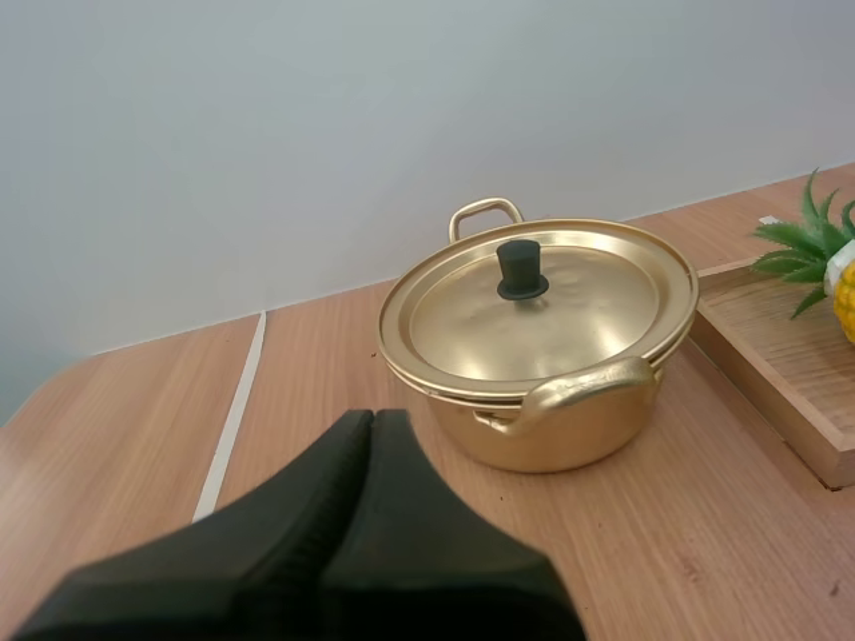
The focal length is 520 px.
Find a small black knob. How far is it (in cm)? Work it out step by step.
Location: (521, 271)
Edge pixels: (521, 239), (523, 299)
Size in the image = √((523 - 521)² + (299 - 239)²) = 60 px
Actual size ≈ 3.2 cm
Distance from the camera = focal length × actual size / size in the image = 520 × 3.2 / 60 = 27.7 cm
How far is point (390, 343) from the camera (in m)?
0.28
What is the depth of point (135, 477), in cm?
34.5
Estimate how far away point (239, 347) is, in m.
0.46
